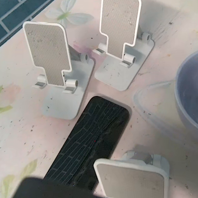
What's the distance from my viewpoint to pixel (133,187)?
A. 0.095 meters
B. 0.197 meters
B
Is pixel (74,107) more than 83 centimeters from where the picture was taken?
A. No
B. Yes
A
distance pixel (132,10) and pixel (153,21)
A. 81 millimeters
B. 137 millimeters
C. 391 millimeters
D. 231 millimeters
B
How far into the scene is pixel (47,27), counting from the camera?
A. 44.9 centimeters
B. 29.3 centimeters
B
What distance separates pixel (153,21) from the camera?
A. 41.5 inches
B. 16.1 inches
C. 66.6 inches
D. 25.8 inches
B
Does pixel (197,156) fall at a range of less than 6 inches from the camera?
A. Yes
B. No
B
